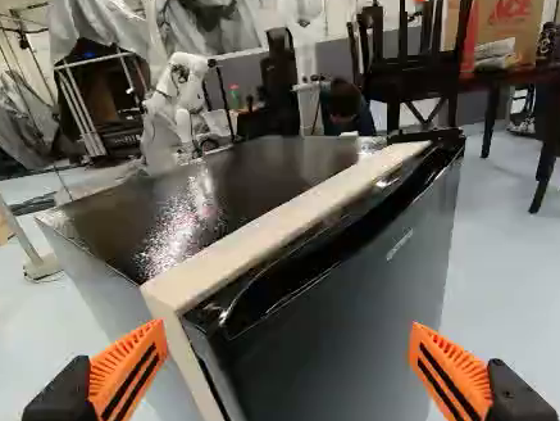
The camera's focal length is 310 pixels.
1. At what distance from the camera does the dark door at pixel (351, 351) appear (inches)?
Approximately 11.6 in
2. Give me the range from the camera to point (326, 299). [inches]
Approximately 9.5 in
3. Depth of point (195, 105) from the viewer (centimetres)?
Approximately 244.3 cm
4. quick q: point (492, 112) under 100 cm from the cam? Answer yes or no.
No
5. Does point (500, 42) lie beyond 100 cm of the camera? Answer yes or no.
Yes
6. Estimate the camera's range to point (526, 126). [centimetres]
Approximately 330.1 cm
